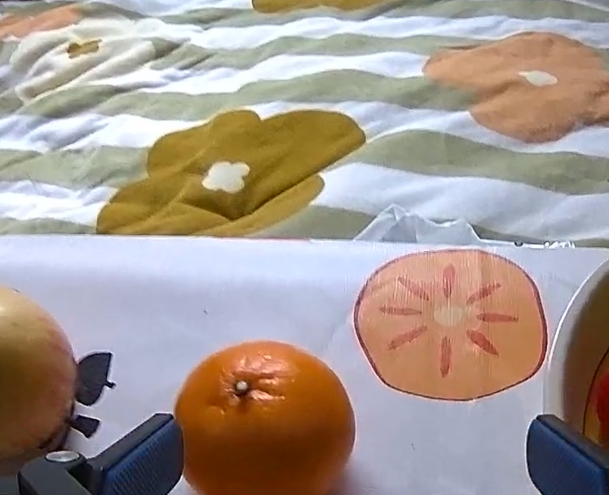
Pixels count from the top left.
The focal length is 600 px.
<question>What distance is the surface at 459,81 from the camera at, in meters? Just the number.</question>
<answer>0.725</answer>
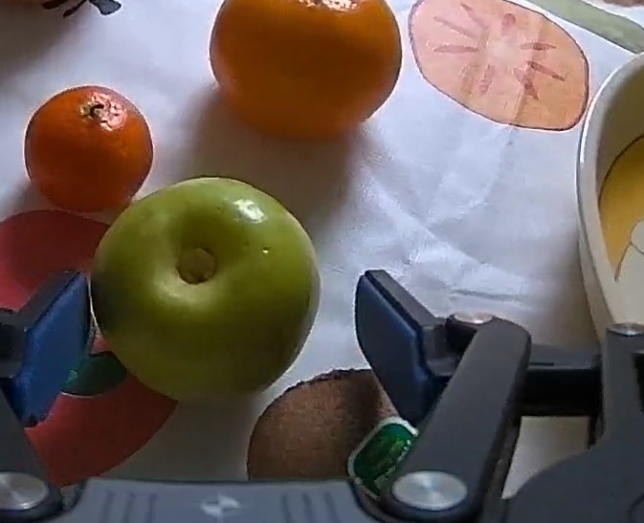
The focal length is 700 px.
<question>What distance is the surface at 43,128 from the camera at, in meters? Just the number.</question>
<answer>0.184</answer>
